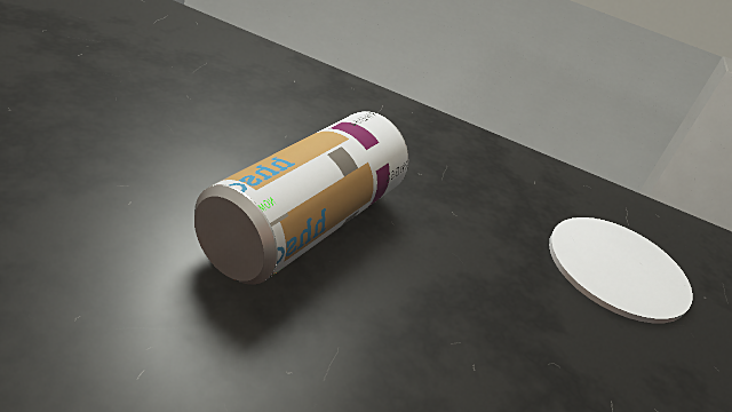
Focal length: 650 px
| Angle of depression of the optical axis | 35° |
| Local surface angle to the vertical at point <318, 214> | 26° |
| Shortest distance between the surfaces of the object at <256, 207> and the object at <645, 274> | 10.7 centimetres |
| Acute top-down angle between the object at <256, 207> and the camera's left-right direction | 56° |
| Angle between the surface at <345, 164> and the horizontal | 31° |
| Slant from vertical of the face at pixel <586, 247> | 90° |
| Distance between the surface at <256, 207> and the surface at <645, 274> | 26.4 centimetres |
